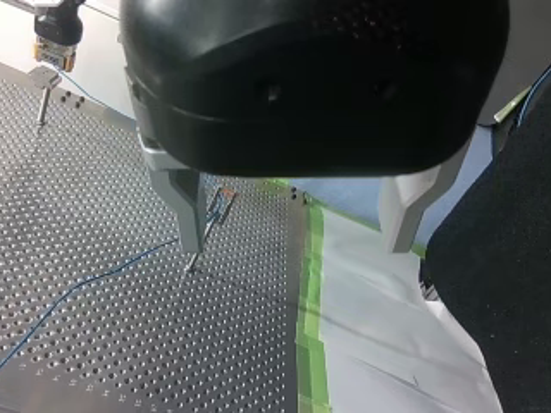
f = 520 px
Check if point (61, 47) is closer to camera than point (450, 320). Answer yes or no.
=> yes
What's the z-distance of point (57, 110) from the camera (centimetres)?
=> approx. 102.7 cm
Nearer to camera: point (365, 181), or point (124, 184)?
=> point (124, 184)
what depth is point (462, 319) at
[centimetres]
=> approx. 109.5 cm
Point (233, 355): more than 100 cm from the lens or not? Answer yes or no.
=> no
